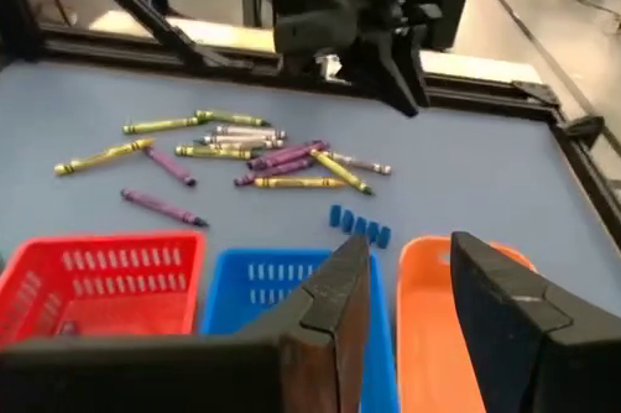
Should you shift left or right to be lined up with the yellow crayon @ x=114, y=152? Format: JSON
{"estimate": "left"}
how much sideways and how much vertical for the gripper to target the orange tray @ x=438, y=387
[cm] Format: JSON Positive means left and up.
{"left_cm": -3.7, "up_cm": -17.2}
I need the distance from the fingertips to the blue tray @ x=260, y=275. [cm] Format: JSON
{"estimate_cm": 20.8}
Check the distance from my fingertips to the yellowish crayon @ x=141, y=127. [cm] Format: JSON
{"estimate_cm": 43.6}
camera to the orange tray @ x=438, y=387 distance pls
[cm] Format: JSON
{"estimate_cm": 28.1}
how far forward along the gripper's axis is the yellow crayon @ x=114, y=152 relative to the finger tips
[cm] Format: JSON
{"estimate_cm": 29.7}
